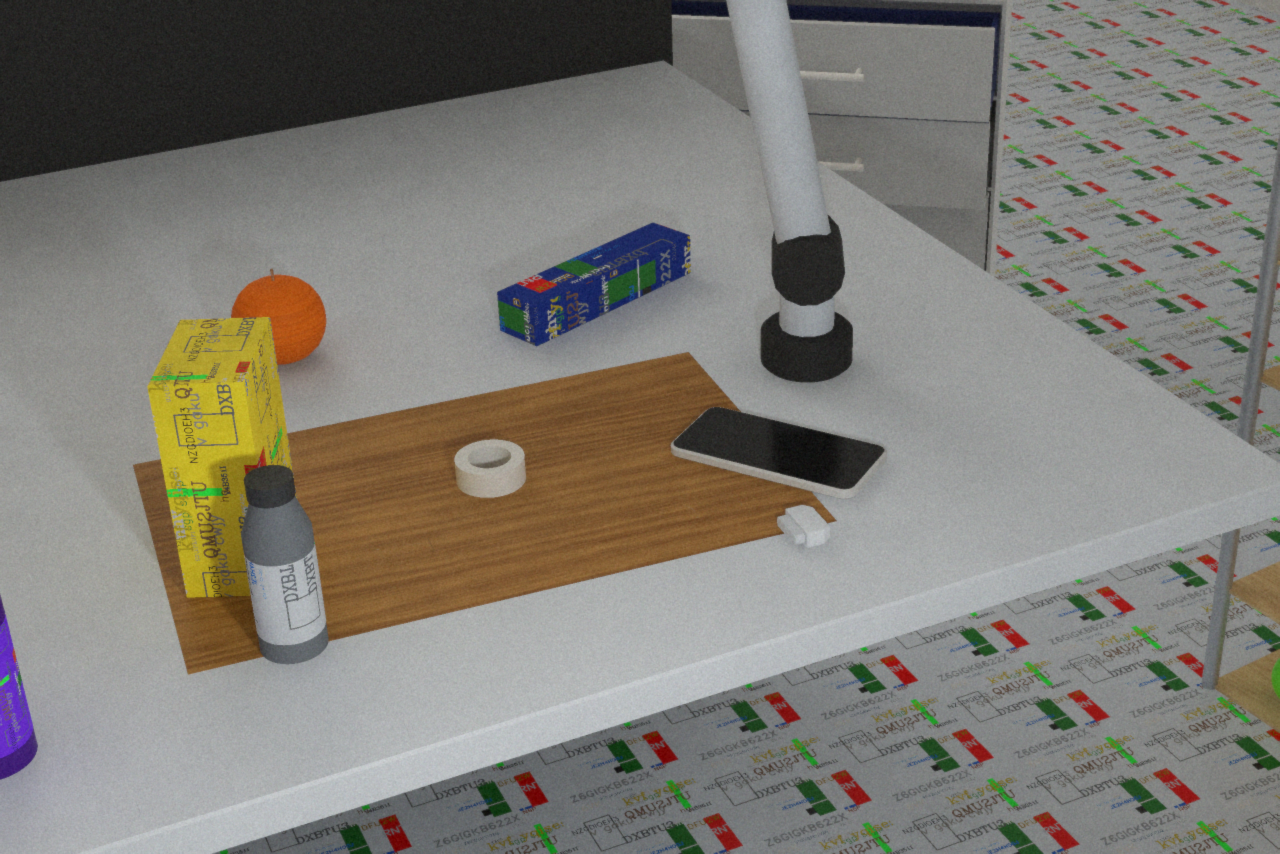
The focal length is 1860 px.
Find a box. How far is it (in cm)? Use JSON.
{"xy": [593, 283], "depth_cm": 158.1}
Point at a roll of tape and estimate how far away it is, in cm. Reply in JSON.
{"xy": [490, 468], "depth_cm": 134.8}
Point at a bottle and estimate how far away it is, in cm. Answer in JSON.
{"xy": [282, 568], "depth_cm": 114.7}
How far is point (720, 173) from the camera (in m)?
1.876
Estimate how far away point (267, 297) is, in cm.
150.3
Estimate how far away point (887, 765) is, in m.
2.349
